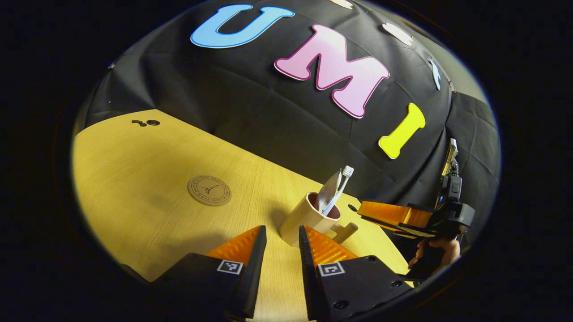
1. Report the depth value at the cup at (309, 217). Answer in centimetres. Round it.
approx. 22 centimetres
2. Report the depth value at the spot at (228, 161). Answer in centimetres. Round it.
approx. 39 centimetres
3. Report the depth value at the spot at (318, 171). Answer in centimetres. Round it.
approx. 58 centimetres
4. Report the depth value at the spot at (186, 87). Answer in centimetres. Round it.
approx. 34 centimetres
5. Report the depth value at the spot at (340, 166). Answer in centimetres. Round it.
approx. 57 centimetres
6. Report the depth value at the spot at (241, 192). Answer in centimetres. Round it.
approx. 30 centimetres
